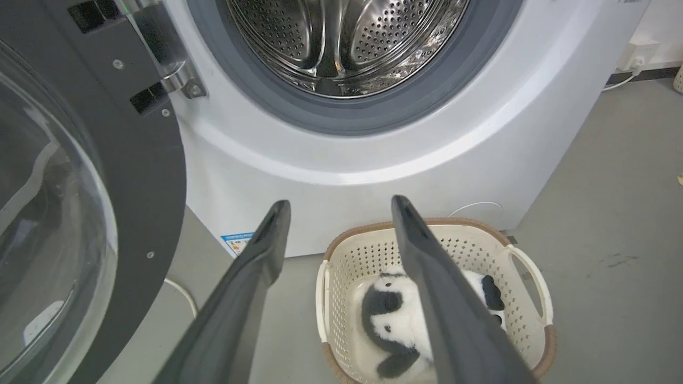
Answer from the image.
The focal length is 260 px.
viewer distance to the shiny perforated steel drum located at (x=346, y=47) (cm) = 60.3
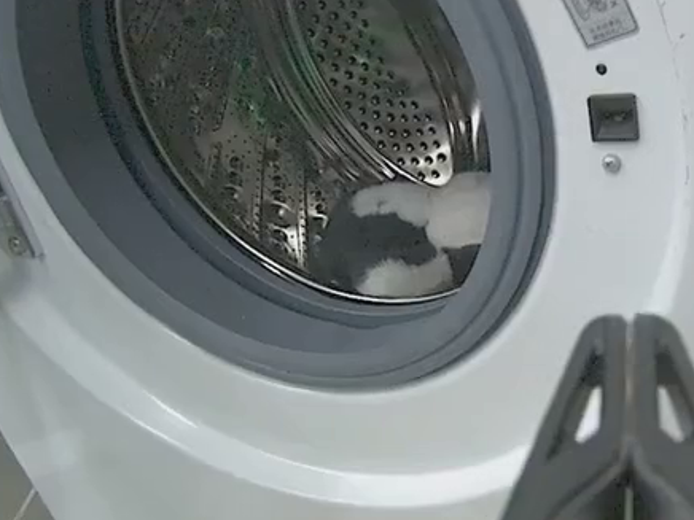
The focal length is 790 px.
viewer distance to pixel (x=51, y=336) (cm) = 61.4
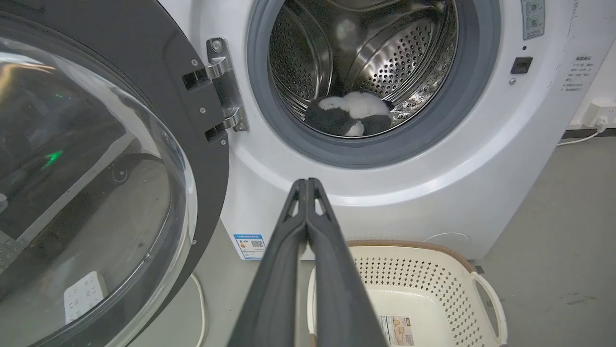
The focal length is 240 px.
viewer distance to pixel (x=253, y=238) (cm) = 55.6
